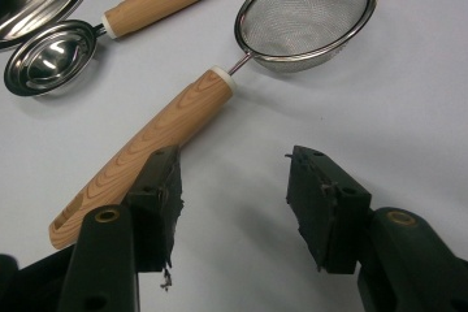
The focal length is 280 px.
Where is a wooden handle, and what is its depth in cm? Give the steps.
Pixel: (193, 107)
Endpoints: (51, 238), (228, 75)
Size in the image = √((228 - 51)² + (238 - 75)²) = 241 px
Actual size ≈ 11.9 cm
Depth = focal length × actual size / size in the image = 280 × 11.9 / 241 = 13.8 cm
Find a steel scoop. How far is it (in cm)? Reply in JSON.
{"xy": [0, 22], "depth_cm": 25.8}
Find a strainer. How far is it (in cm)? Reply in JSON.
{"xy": [293, 33], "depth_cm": 17.5}
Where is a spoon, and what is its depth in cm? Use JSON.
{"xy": [52, 57], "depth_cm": 20.8}
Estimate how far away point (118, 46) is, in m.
0.208
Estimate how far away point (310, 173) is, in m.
0.085
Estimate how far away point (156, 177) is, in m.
0.080
